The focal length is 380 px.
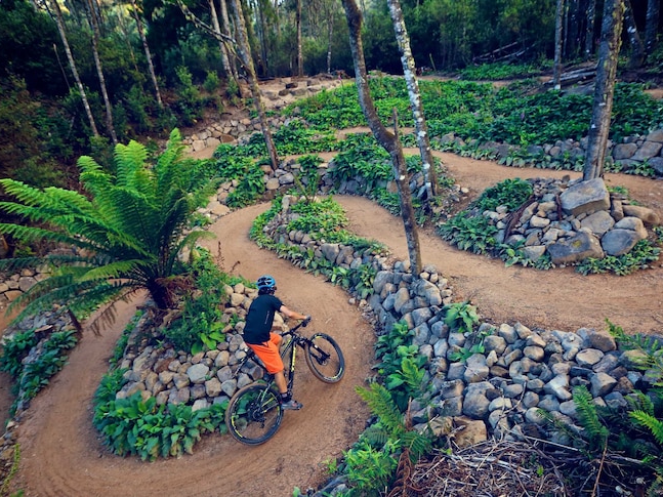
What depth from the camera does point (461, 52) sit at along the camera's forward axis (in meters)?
26.2

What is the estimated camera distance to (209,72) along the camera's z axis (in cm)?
2092

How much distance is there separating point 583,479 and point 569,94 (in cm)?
1405

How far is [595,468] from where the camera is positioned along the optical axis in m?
3.14

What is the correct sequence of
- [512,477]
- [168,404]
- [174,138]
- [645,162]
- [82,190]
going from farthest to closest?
[82,190] > [645,162] > [174,138] > [168,404] > [512,477]

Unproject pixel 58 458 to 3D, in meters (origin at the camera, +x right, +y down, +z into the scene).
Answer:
(-4.18, 3.25, 6.33)

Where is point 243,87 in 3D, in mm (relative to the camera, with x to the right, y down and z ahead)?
(-4852, -9051, 22072)

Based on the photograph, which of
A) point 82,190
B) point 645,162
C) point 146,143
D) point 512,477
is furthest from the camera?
point 146,143

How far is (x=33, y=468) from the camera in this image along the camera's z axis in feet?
20.5

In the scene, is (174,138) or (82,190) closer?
(174,138)

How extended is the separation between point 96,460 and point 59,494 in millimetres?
532

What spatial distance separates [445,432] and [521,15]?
2619 cm

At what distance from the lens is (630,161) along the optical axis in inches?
373

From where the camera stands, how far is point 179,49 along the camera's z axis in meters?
21.4

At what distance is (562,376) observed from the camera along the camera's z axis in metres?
4.40

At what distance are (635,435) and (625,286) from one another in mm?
3502

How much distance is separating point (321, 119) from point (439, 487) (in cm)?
1790

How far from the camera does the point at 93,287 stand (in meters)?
6.80

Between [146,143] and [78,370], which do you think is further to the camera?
[146,143]

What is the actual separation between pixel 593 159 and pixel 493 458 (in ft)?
23.4

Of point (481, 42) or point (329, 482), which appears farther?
point (481, 42)

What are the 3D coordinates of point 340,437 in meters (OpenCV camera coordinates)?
(0.16, 2.77, 5.65)

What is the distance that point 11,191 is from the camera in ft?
21.7
